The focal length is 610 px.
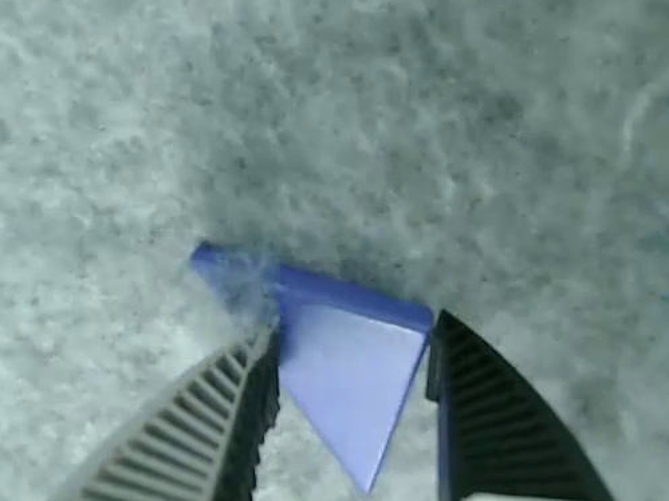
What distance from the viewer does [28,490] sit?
0.131 meters

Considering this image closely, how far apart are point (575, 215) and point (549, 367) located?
3.2 cm

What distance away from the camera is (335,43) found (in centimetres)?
9.8

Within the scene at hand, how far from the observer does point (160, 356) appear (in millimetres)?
118

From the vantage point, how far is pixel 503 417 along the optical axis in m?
0.095

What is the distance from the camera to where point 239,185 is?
0.106 meters

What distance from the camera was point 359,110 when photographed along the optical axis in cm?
10.1

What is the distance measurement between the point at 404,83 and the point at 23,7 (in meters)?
0.061

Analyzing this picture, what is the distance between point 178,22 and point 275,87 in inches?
0.71

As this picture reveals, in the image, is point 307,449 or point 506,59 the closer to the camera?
point 506,59

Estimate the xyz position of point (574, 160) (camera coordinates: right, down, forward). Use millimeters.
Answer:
(41, -16, 105)

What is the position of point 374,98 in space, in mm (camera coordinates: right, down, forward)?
(7, -25, 101)

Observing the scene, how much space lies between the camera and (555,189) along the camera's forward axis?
0.107 metres

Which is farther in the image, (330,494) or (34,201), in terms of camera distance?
(330,494)

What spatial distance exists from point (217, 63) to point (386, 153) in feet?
0.103

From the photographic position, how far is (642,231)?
111 millimetres

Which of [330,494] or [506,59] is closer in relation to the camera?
[506,59]

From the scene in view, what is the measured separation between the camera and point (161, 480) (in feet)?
0.274

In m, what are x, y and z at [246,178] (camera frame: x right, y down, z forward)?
(-0.015, -0.012, 0.105)

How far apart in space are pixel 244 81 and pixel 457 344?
0.059m
